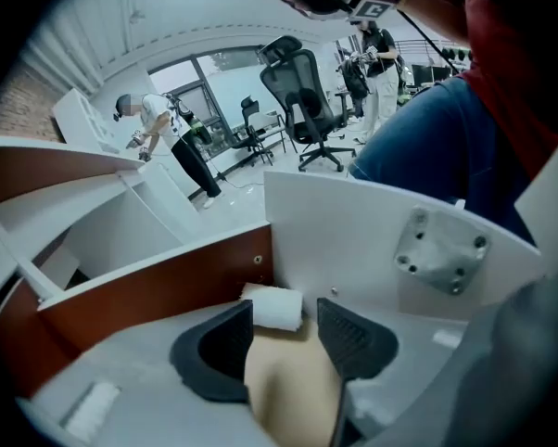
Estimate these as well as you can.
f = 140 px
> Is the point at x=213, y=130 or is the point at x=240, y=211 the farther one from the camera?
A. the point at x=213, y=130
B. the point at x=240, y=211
A
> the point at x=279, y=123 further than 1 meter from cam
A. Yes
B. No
A
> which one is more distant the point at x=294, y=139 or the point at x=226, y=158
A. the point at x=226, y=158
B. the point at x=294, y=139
A
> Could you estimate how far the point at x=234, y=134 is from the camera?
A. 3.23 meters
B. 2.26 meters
B
